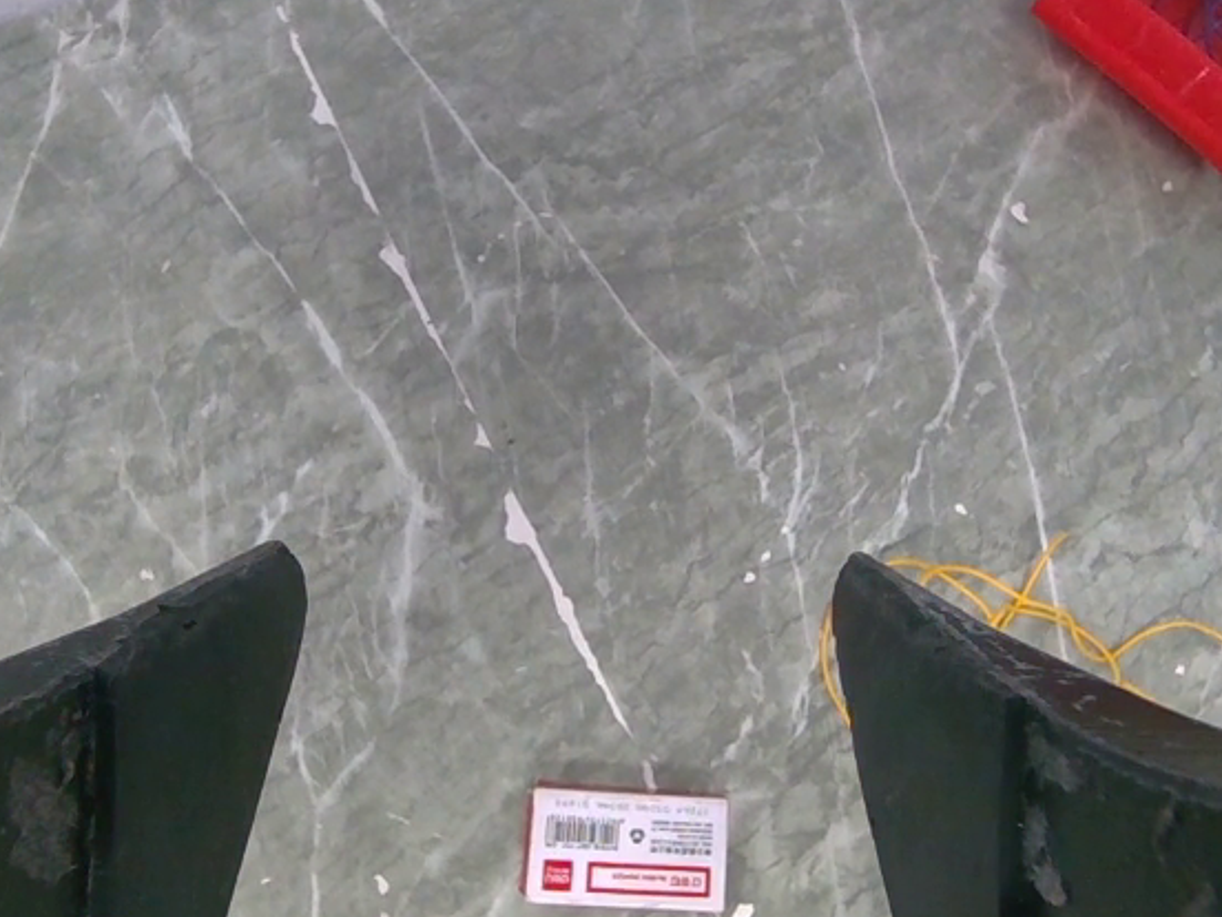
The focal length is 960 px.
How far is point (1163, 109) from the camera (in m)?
0.414
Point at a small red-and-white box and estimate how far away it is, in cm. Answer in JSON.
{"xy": [623, 847], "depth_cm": 32.9}
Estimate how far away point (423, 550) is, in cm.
36.3
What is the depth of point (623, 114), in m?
0.417
